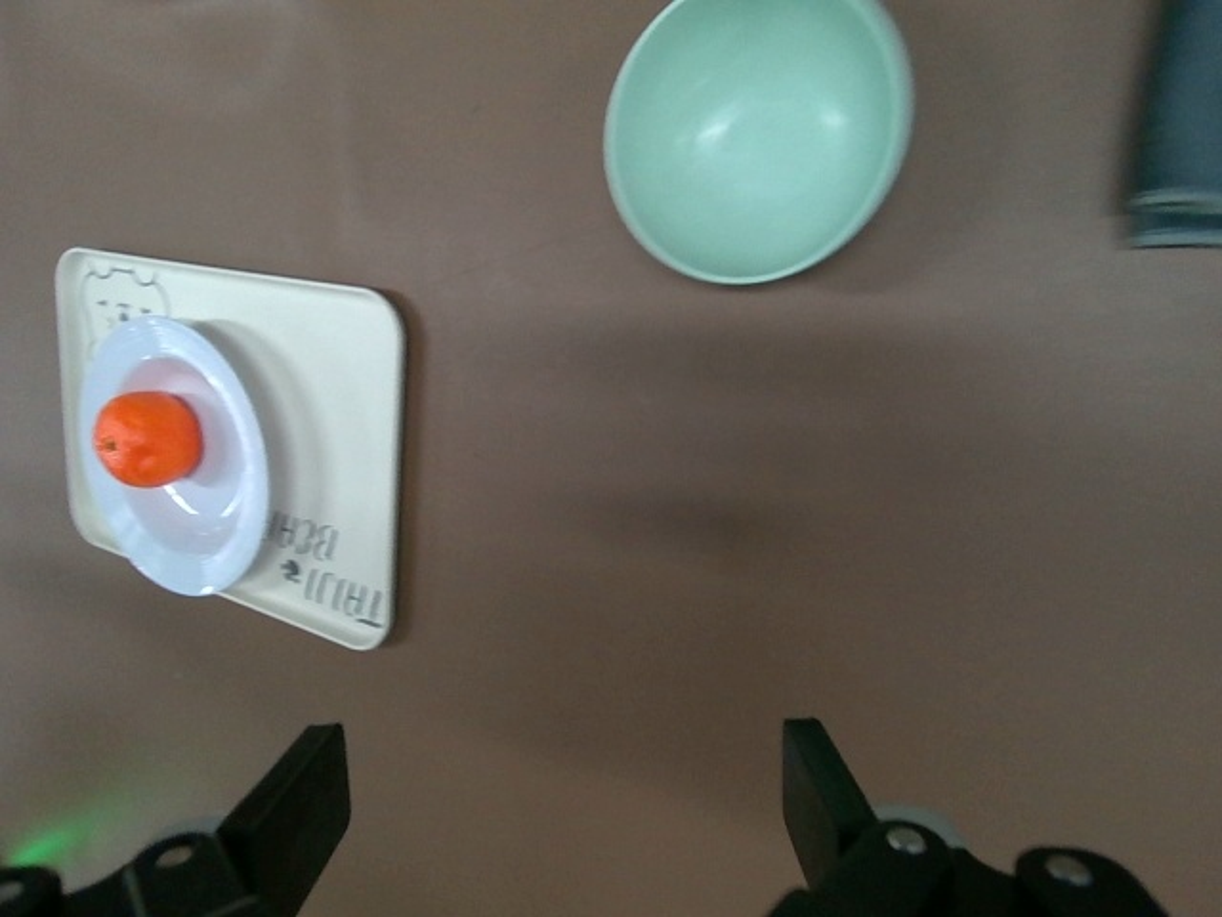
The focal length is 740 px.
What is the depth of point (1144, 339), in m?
0.32
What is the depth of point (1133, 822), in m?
0.35
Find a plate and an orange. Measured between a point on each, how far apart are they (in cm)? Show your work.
Plate: at (188, 533), depth ~ 63.0 cm
Orange: at (146, 430), depth ~ 55.2 cm
Difference across the image ~ 8.6 cm
Depth difference = 63.0 - 55.2 = 7.8 cm
Straight-line distance = sqrt(difference across the image**2 + depth difference**2) = sqrt(8.6**2 + 7.8**2) = 11.6 cm
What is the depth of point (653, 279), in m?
0.41
